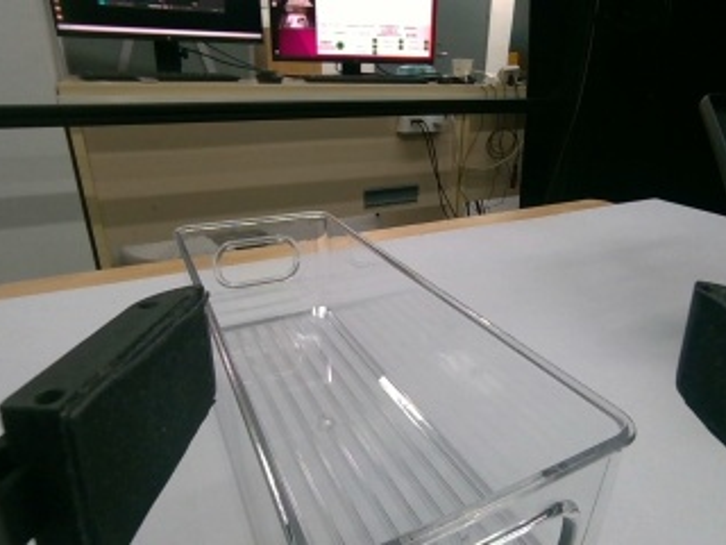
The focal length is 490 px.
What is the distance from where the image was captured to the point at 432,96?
5.243 ft

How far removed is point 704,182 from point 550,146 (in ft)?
1.475

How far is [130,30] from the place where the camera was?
1559 mm

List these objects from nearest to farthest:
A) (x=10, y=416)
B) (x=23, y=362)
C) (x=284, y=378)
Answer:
(x=10, y=416)
(x=284, y=378)
(x=23, y=362)

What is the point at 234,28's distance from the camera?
167.1 centimetres

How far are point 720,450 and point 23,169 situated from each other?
4.691ft

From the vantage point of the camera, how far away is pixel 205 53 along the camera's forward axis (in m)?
1.956

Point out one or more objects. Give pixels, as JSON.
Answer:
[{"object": "clear tray", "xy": [389, 384]}]

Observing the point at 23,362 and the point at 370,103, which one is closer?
the point at 23,362

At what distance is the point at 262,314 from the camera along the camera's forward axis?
36.1 centimetres

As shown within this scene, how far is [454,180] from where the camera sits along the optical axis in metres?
1.798

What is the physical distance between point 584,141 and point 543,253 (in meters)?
1.203

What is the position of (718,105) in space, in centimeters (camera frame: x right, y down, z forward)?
(25.2, -11.9, 33.2)

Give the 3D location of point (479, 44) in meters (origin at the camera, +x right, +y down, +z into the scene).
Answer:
(0.794, -1.547, 3.286)

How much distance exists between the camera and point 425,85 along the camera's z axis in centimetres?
166.5

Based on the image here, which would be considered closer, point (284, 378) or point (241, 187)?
point (284, 378)

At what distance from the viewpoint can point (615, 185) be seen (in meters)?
1.607

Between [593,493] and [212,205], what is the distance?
1.463 meters
